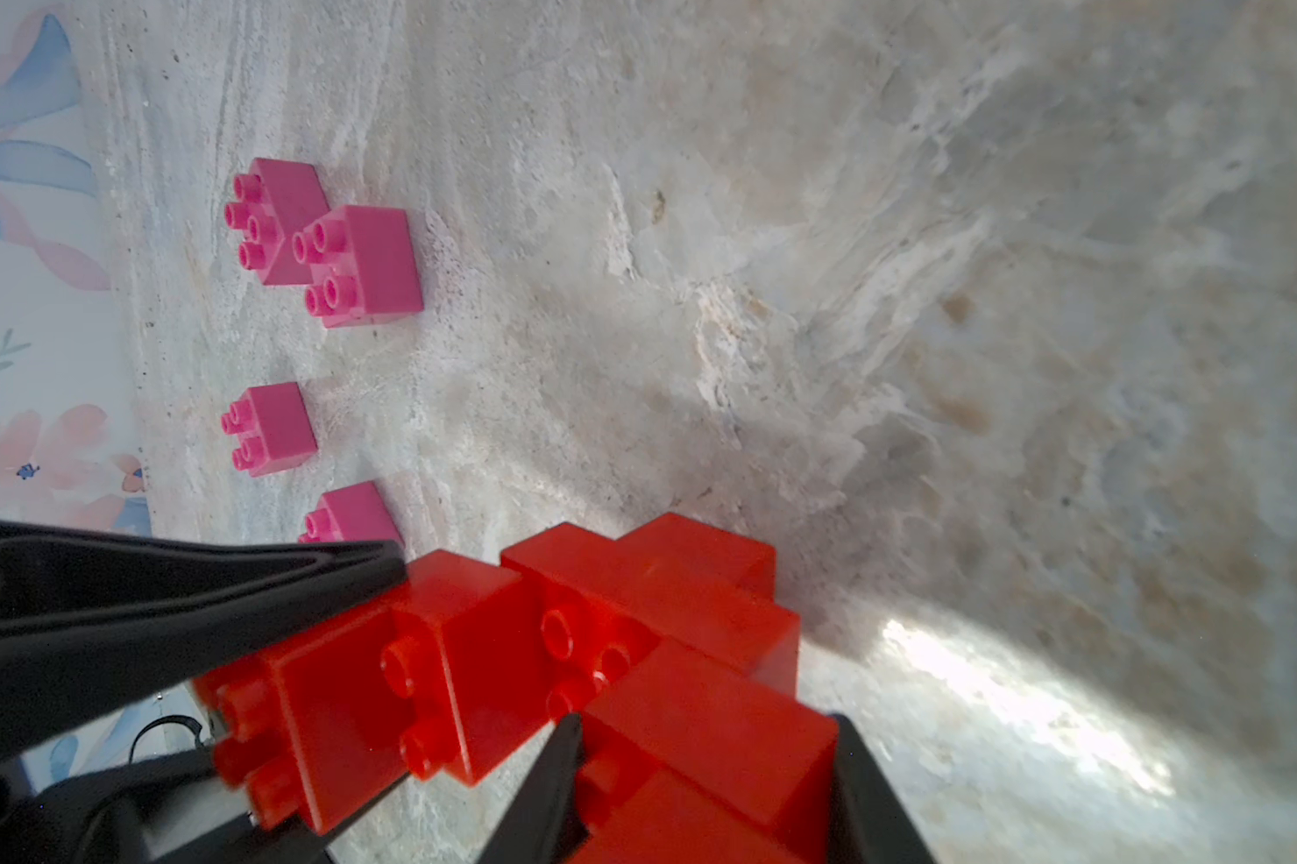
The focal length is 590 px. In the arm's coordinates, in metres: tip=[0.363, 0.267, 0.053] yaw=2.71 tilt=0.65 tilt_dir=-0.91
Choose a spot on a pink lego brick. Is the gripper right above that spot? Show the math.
Pink lego brick: at (268, 421)
Spot straight below the gripper: (828, 633)
Gap right in the image ≈ -0.257 m
Gap up in the image ≈ 0.015 m
Image right, in the arm's axes = (cos(yaw), sin(yaw)) = (cos(2.71), sin(2.71)) = (-0.908, 0.418)
Image up, in the arm's axes = (-sin(yaw), cos(yaw)) = (-0.418, -0.908)
Move = gap right · image right + gap up · image up = -0.257 · (-0.908, 0.418) + 0.015 · (-0.418, -0.908) = (0.227, -0.121) m
Goal = tip + move = (0.363, 0.267) + (0.227, -0.121) = (0.590, 0.146) m
Length of the move = √(0.227² + (-0.121)²) = 0.257 m
Lined up (within 0.02 m)? 0.257 ≥ 0.02, so no
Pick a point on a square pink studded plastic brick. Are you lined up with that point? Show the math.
Square pink studded plastic brick: at (356, 246)
Spot straight below the gripper: (828, 633)
Gap right in the image ≈ -0.150 m
Gap up in the image ≈ 0.080 m
Image right, in the arm's axes = (cos(yaw), sin(yaw)) = (cos(2.71), sin(2.71)) = (-0.908, 0.418)
Image up, in the arm's axes = (-sin(yaw), cos(yaw)) = (-0.418, -0.908)
Move = gap right · image right + gap up · image up = -0.150 · (-0.908, 0.418) + 0.080 · (-0.418, -0.908) = (0.103, -0.135) m
Goal = tip + move = (0.363, 0.267) + (0.103, -0.135) = (0.466, 0.132) m
Length of the move = √(0.103² + (-0.135)²) = 0.170 m
Lined up (within 0.02 m)? 0.170 ≥ 0.02, so no
